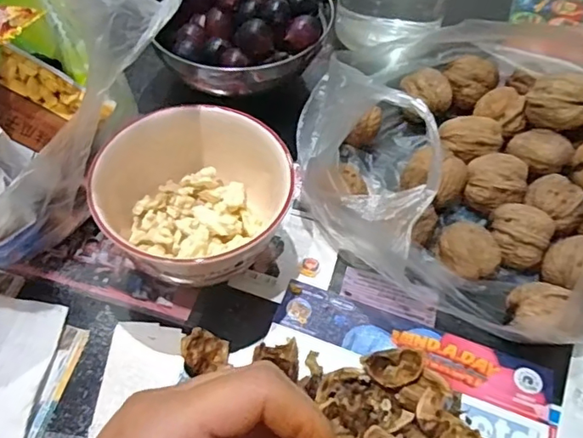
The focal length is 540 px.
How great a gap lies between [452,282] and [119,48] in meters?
0.23

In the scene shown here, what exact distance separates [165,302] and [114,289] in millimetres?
34

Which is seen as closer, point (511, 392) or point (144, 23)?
point (144, 23)

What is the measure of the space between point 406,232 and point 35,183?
7.67 inches

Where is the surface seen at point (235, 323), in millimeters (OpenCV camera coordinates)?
(-34, 62, 321)

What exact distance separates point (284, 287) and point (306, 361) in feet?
0.16

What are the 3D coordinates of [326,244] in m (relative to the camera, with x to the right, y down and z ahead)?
(0.022, 0.017, 0.362)

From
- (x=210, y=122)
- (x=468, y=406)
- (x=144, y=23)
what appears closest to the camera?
(x=144, y=23)

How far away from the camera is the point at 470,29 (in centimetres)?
41.0

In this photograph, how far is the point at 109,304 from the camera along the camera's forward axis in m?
0.32

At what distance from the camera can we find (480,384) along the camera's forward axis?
0.31m

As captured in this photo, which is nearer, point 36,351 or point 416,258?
point 36,351

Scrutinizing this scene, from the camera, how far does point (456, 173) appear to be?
0.36 metres

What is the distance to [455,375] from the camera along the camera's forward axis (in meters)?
0.31

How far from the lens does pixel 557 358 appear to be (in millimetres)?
326

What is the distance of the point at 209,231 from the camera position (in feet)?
1.10

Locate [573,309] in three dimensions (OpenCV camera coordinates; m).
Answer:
(0.146, 0.047, 0.305)

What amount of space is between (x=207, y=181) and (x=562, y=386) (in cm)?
23.6

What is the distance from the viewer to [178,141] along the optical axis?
13.55 inches

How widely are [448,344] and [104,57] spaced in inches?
9.66

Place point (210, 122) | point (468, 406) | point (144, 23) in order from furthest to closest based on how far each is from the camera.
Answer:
point (210, 122) > point (468, 406) > point (144, 23)

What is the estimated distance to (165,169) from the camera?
0.35m

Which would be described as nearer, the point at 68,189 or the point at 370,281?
the point at 68,189
